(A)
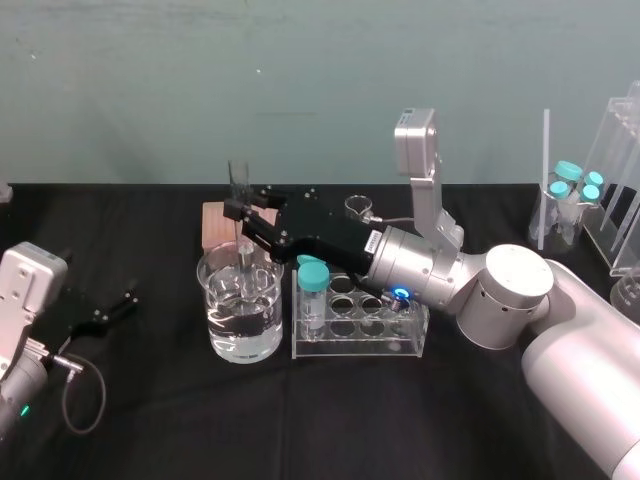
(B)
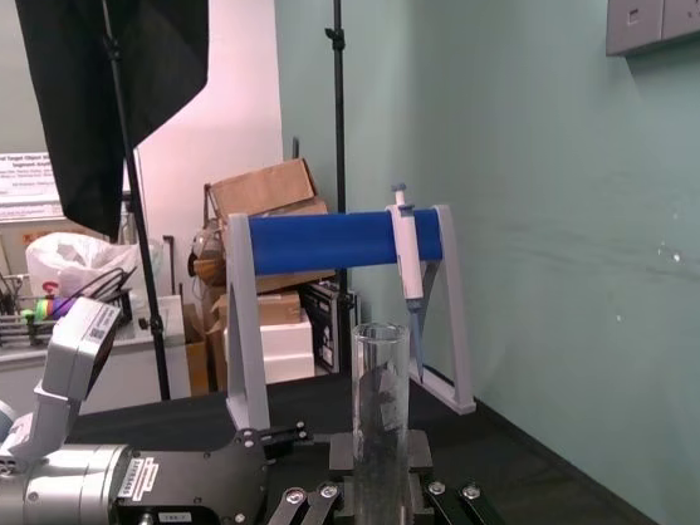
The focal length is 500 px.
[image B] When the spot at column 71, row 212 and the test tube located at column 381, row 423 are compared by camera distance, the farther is the spot at column 71, row 212.
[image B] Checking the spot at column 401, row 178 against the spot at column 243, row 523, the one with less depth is the spot at column 243, row 523.
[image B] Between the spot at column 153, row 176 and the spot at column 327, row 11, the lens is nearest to the spot at column 327, row 11.
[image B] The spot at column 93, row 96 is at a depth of 104.7 cm.
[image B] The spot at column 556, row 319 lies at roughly 93.6 cm from the camera.
